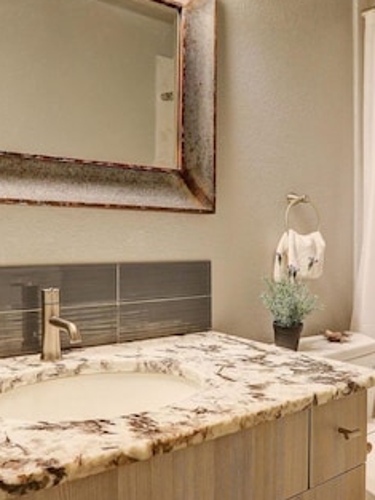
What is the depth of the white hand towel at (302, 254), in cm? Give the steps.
Edges: (274, 255), (324, 255)
Physical size ≈ 15.6 cm
Size in pixels = 324 - 274 = 50 px
Focal length ≈ 510 px
Distance = focal length * physical size / size in pixels = 510 * 15.6 / 50 = 159.1 cm
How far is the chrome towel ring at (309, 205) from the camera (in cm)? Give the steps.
Edges: (290, 192), (290, 226)
Physical size ≈ 11.5 cm
Size in pixels = 226 - 192 = 34 px
Distance = focal length * physical size / size in pixels = 510 * 11.5 / 34 = 172.5 cm
